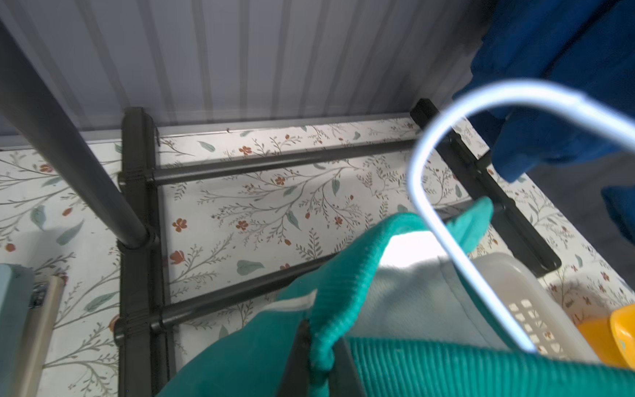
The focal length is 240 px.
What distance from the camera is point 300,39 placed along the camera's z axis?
37.2 centimetres

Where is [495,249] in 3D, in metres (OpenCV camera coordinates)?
(0.306, 0.081, 0.423)

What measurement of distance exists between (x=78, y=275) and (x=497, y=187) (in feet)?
2.030

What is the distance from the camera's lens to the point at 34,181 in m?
0.288

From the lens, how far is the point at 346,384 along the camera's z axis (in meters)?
0.065

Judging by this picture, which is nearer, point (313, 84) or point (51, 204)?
point (51, 204)

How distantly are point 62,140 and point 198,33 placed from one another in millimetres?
248

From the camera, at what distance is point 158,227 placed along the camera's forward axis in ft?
0.907

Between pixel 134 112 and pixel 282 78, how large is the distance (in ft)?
0.730

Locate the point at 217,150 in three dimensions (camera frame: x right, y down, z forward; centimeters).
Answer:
(-15.5, -7.1, 38.0)

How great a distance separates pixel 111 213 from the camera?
19.7cm

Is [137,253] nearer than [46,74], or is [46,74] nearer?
[137,253]

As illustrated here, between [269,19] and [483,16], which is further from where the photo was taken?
[483,16]

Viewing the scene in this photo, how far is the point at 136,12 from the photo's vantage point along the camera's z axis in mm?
277

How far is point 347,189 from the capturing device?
406mm

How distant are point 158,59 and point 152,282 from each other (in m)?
0.269

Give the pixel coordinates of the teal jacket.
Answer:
(233,361)

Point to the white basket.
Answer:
(498, 274)

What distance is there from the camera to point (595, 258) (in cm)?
47.5
